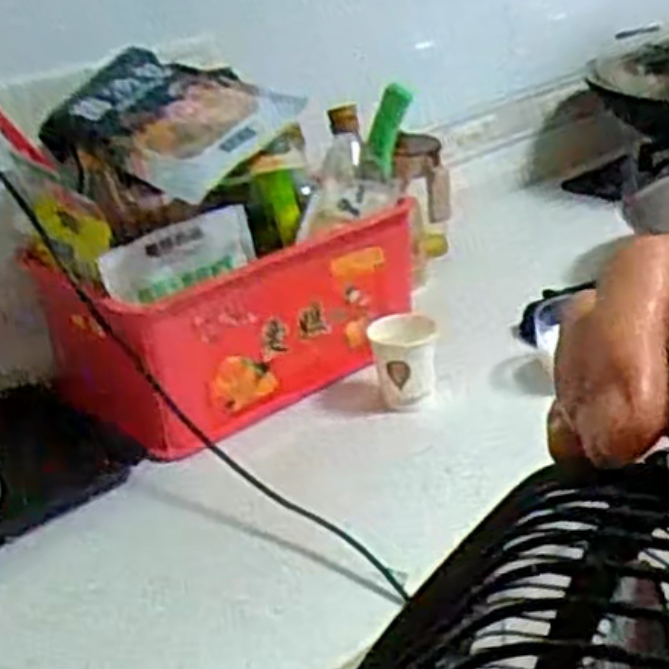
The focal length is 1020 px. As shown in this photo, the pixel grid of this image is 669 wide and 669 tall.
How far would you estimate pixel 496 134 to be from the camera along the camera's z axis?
149.2 centimetres

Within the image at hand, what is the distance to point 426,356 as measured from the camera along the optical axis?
1.014 metres

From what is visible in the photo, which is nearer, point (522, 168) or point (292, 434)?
point (292, 434)

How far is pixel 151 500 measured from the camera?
3.032 ft

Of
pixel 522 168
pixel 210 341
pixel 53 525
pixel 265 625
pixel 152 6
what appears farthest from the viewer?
pixel 522 168

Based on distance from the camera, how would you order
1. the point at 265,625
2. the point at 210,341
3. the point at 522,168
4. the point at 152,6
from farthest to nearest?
the point at 522,168 > the point at 152,6 > the point at 210,341 > the point at 265,625

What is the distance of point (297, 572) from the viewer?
0.820m

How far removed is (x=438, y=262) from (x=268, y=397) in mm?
393

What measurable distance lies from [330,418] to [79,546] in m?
0.282

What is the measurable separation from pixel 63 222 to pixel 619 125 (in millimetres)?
955

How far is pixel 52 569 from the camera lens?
2.765 feet

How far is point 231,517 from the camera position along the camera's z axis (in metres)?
0.899

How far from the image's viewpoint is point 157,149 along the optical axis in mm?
929

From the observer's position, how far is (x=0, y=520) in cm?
87.7

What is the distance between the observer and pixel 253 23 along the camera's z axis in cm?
145.1

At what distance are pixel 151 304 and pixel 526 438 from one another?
379mm

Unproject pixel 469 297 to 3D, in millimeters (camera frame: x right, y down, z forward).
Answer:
(181, -50, 1367)

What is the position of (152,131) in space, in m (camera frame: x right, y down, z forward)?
(-0.165, -0.185, 0.943)

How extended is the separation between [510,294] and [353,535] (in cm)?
63.6

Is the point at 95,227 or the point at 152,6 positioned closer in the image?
the point at 95,227

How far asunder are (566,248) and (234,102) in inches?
24.31

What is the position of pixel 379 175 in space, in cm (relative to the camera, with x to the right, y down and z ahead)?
(5.0, -17.7, 114.3)

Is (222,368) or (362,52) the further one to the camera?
(362,52)
